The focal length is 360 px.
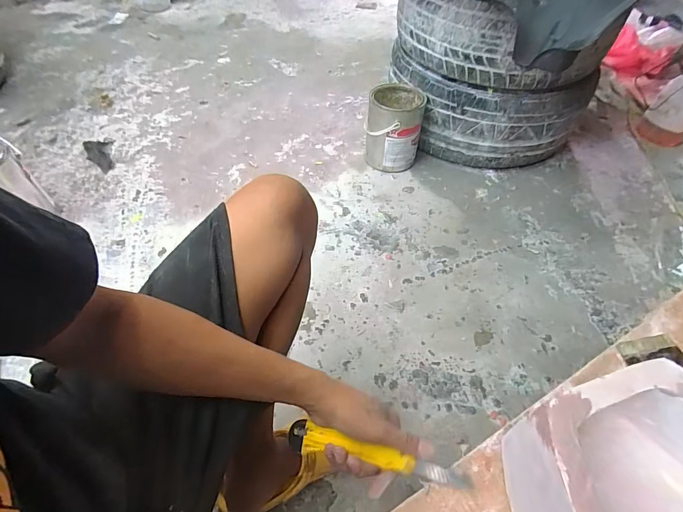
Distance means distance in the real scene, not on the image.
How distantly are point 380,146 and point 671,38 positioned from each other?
1650 mm

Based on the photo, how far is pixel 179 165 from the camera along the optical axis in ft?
3.763

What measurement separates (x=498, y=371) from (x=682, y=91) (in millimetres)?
1115

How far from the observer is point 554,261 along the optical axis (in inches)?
37.32

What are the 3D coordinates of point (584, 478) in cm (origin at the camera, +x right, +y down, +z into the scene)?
(19.5, 17.9, 29.3)

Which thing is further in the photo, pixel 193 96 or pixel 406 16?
pixel 193 96

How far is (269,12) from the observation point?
2000mm

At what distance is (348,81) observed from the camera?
1.568 m

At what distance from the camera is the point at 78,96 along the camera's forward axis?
1.404 m

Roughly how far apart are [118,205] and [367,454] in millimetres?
975

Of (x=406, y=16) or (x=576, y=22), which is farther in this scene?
(x=406, y=16)

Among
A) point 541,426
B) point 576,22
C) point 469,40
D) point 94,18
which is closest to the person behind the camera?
point 541,426

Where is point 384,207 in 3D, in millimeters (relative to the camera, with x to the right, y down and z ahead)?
(126, -141, 1060)

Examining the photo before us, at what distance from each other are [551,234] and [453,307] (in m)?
0.397

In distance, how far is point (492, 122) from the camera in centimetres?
103.9

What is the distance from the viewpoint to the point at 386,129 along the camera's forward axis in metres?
1.037

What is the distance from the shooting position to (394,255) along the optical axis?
951 mm

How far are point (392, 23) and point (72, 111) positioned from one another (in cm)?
166.5

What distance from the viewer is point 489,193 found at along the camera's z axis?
1110 millimetres

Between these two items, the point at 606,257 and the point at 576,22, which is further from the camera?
the point at 606,257

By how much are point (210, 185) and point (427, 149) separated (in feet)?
2.298

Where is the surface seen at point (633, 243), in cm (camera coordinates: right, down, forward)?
(79.2, -3.5, 98.9)

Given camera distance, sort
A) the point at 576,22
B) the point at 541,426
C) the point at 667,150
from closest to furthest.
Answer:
1. the point at 541,426
2. the point at 576,22
3. the point at 667,150
